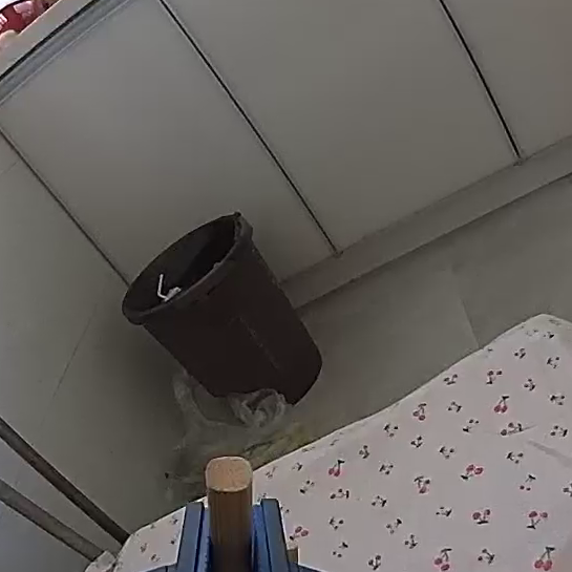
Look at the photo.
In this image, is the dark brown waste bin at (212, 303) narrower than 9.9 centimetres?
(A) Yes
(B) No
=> (B) No
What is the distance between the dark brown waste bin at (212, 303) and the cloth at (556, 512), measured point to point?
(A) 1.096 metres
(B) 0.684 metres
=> (B) 0.684 metres
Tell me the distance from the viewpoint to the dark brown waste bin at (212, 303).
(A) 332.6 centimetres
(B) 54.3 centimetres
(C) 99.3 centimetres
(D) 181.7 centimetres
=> (C) 99.3 centimetres
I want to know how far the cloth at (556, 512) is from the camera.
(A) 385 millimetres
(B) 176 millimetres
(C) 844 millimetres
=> (A) 385 millimetres
